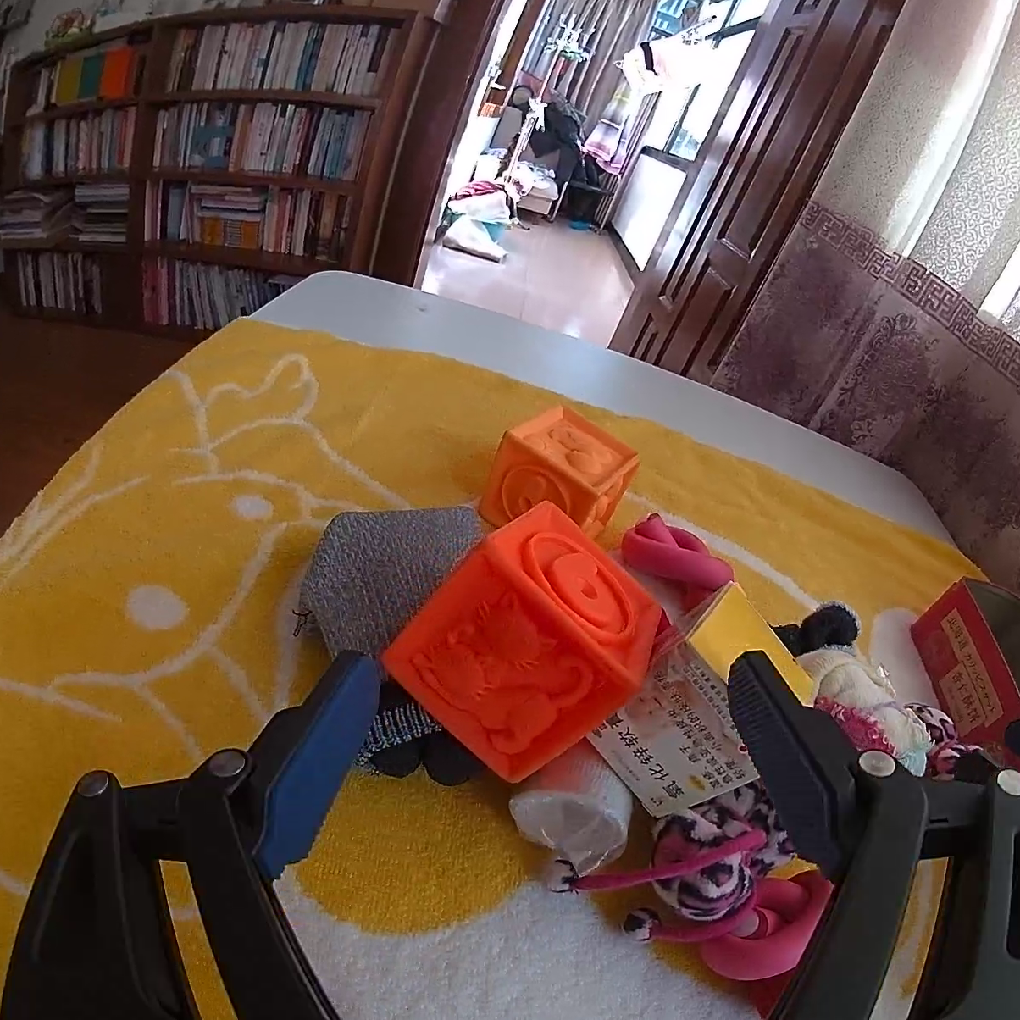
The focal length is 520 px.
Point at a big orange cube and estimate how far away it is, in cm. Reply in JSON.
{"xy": [536, 635], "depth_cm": 12.3}
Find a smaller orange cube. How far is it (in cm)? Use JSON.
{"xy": [560, 459], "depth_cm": 24.4}
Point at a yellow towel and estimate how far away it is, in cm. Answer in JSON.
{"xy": [122, 631], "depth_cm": 14.7}
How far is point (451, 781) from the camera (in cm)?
14.1
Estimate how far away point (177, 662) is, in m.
0.151
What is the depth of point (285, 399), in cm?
28.0
